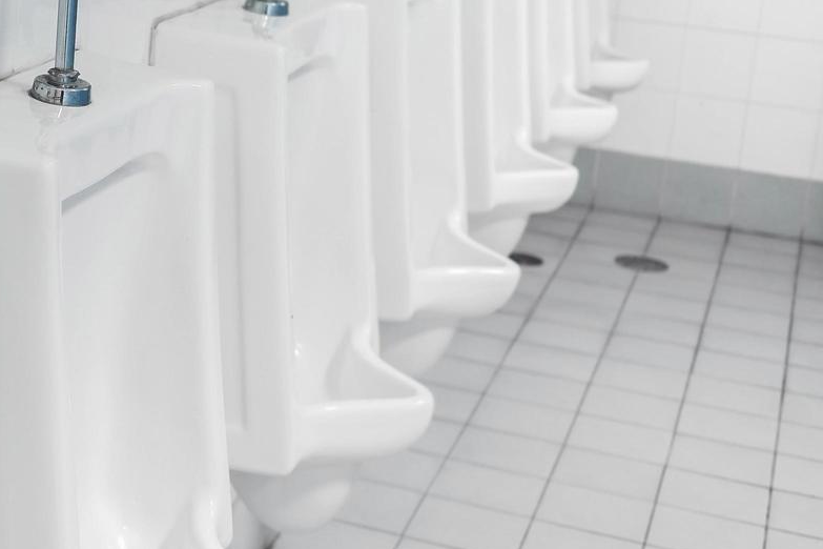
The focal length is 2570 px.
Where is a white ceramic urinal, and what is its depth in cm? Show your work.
Position in the image: (297, 256)
Endpoints: (270, 19), (321, 524)
Size in the image = sqrt((321 - 270)**2 + (524 - 19)**2) = 508 px
Physical size ~ 53.9 cm
Depth = focal length * physical size / size in the image = 2570 * 53.9 / 508 = 272.7 cm
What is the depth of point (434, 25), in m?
3.299
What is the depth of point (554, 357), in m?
4.170
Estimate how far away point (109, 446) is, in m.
2.408
